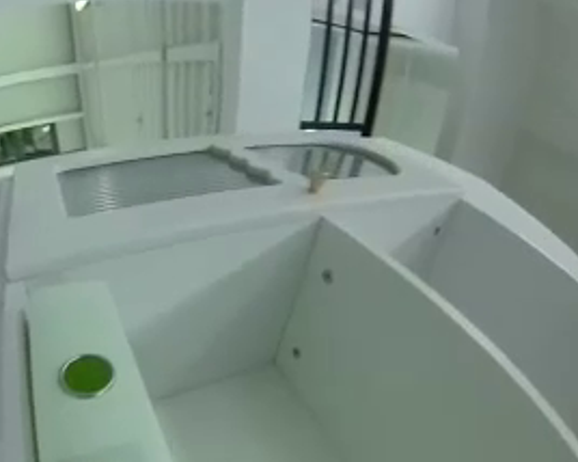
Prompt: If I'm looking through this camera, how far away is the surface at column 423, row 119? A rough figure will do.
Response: 401 cm

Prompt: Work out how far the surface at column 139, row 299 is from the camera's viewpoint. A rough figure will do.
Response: 27 cm

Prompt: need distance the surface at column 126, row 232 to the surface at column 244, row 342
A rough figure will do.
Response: 22 cm

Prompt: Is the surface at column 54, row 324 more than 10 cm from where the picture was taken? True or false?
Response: true

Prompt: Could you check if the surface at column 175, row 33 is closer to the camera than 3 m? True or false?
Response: true

